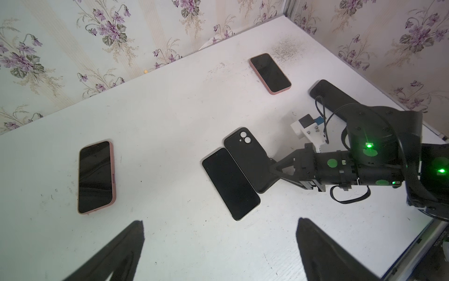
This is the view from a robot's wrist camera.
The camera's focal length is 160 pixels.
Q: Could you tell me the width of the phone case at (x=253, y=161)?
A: 0.075 m.
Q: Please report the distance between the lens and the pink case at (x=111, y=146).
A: 0.395 m.
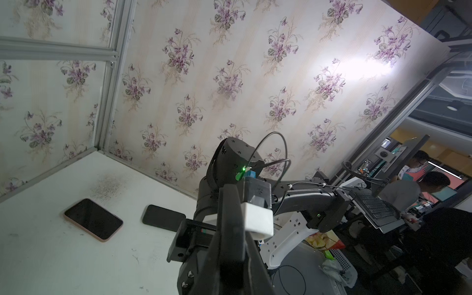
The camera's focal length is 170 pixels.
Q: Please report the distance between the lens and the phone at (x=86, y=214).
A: 0.508 m.
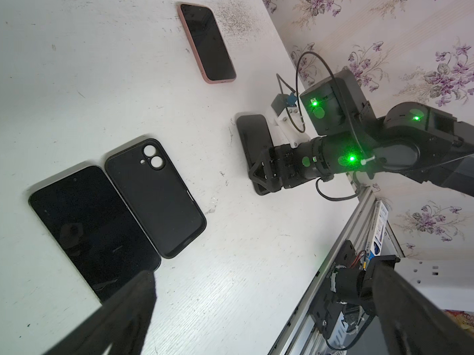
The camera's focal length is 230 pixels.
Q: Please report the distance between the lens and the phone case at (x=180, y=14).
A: 0.419 m.
